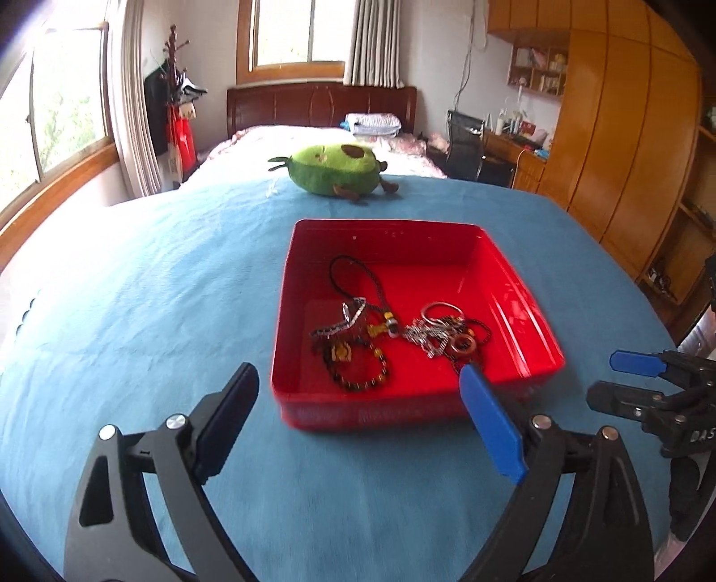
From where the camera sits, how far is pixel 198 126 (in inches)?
77.44

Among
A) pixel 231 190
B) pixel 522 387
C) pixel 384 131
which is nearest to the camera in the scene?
pixel 522 387

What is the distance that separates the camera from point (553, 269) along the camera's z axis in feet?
1.339

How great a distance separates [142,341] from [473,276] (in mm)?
445

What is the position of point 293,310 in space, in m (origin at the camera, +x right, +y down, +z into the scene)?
(-0.065, 0.015, 0.269)

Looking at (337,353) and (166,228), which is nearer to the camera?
(337,353)

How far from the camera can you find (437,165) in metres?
2.179

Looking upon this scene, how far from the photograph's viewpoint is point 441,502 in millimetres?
168

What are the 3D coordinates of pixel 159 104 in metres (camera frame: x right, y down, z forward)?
(-1.489, -1.418, 1.261)

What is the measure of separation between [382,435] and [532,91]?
3.310m

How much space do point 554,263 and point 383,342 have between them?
389mm

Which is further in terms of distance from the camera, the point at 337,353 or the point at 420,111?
the point at 420,111

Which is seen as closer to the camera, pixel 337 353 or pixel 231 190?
pixel 337 353

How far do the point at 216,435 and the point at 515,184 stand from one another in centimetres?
256.8

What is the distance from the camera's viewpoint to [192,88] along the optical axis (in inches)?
54.15

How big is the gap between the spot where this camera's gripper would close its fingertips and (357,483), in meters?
0.125

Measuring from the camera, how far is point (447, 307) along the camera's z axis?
0.326 metres

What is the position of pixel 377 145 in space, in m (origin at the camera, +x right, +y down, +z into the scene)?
(0.146, -1.183, 1.963)

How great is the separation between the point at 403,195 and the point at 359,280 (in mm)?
291

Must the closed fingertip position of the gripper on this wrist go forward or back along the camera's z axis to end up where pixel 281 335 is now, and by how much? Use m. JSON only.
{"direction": "forward", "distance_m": 0.080}

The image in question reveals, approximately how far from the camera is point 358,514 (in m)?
0.161

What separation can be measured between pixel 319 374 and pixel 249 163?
5.764 feet

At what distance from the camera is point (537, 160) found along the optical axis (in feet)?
5.453

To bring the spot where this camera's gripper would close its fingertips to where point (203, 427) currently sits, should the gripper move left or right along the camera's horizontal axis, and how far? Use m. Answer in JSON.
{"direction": "left", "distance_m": 0.047}

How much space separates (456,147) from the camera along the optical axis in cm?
206.9

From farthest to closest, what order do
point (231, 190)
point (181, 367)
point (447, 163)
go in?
point (447, 163) → point (231, 190) → point (181, 367)

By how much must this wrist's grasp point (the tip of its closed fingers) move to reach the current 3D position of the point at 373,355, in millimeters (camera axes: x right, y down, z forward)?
(15, 26, 140)
